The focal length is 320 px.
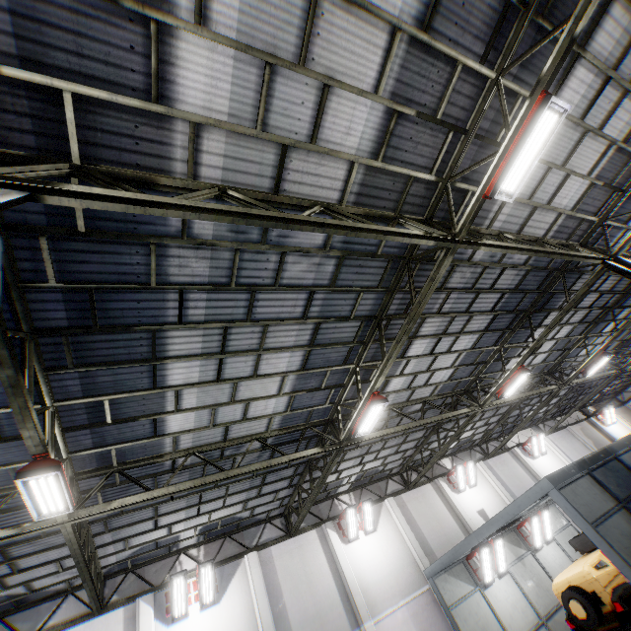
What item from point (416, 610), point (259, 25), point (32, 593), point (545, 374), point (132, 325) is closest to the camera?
point (259, 25)

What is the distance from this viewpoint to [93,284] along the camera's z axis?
5.30m

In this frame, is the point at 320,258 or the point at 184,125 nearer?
the point at 184,125

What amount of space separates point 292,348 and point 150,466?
550 cm

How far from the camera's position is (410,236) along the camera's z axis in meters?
5.98

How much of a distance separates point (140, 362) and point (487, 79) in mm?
8807

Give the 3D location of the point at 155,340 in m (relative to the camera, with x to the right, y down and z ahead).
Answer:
(-3.28, 0.51, 6.45)

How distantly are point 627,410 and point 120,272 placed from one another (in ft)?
150

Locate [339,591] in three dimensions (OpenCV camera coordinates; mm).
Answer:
(1056, 12044, 13789)

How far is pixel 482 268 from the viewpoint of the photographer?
31.6 feet

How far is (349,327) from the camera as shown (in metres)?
8.83

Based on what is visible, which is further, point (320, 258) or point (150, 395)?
point (150, 395)

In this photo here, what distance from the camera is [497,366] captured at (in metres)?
15.1

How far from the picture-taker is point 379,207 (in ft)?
22.1

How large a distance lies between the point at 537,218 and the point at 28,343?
1240 cm

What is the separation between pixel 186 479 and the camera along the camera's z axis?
1031 cm

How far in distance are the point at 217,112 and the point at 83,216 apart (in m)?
2.50

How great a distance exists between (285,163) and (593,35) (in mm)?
6728

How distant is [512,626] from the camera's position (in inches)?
504

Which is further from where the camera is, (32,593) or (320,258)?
(32,593)

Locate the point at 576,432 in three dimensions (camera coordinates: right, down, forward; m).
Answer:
(22.16, 9.93, 26.81)

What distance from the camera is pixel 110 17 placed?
362 centimetres

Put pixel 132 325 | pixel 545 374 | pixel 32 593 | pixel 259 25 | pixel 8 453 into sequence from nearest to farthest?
pixel 259 25 → pixel 132 325 → pixel 8 453 → pixel 32 593 → pixel 545 374
